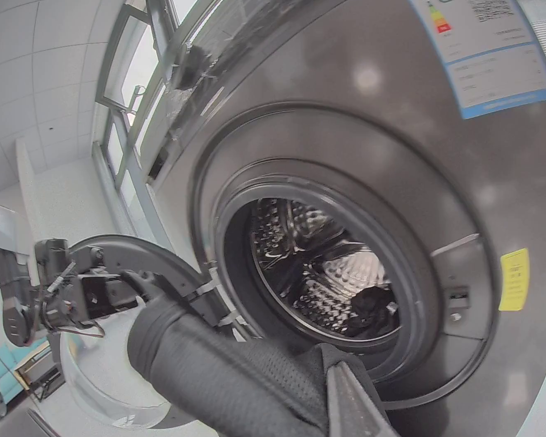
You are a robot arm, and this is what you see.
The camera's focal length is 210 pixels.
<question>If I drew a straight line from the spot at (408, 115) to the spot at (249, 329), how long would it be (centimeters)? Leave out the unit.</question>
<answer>43.0</answer>
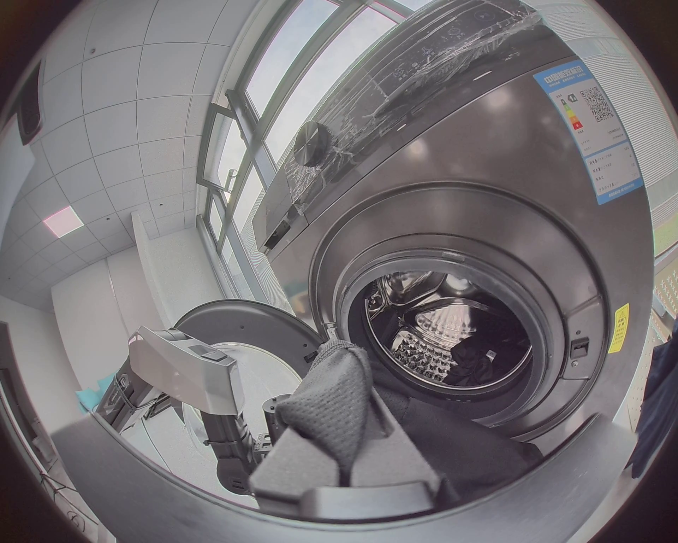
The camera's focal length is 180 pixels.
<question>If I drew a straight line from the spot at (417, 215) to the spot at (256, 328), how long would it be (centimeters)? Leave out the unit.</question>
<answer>32.6</answer>
